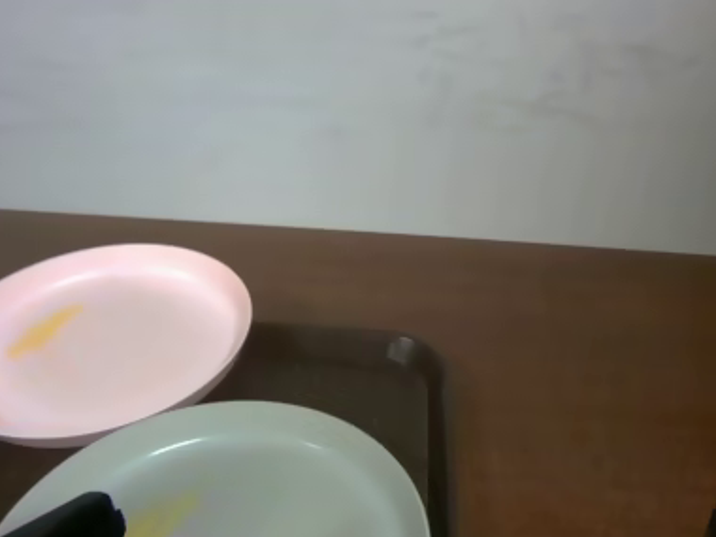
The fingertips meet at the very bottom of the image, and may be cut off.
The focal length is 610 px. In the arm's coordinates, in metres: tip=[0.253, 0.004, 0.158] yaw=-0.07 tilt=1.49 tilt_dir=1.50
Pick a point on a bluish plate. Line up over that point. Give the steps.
Bluish plate: at (264, 513)
Going straight down, the gripper lands: below the image
Error right in the image ≈ -0.064 m
Error up in the image ≈ 0.146 m
Image right, in the arm's axes = (cos(yaw), sin(yaw)) = (cos(-0.07), sin(-0.07)) = (0.998, -0.070)
Image up, in the arm's axes = (-sin(yaw), cos(yaw)) = (0.070, 0.998)
Move = error right × image right + error up × image up = -0.064 × (0.998, -0.070) + 0.146 × (0.070, 0.998) = (-0.054, 0.150) m
Target = tip + move = (0.253, 0.004) + (-0.054, 0.150) = (0.199, 0.154) m
Distance to move = √((-0.054)² + 0.150²) = 0.159 m
Lined up already (within 0.02 m)? 0.159 ≥ 0.02, so no
